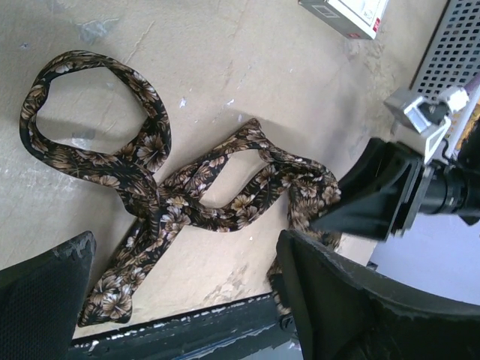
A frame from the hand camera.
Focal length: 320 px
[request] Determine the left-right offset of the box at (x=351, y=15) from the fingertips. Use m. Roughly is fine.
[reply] right by 0.15 meters
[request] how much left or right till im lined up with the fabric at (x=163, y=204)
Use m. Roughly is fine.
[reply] left by 0.03 meters
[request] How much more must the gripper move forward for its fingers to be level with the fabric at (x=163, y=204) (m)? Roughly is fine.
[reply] 0.08 meters
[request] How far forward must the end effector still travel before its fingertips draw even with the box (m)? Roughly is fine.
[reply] 0.25 meters
